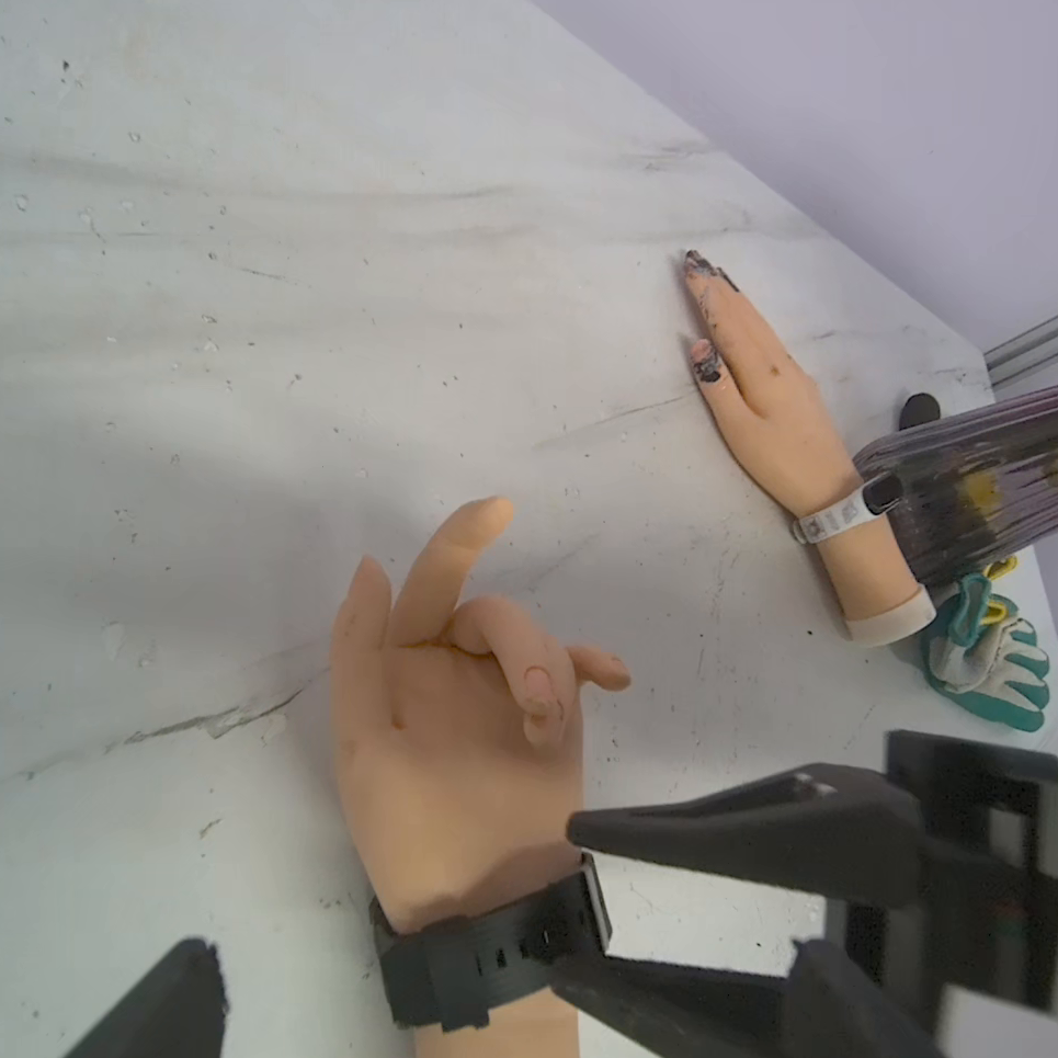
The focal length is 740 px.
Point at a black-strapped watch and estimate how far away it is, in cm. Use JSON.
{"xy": [468, 964], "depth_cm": 19.5}
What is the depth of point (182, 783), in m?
0.225
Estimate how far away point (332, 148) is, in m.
0.337
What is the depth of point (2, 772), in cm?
20.1
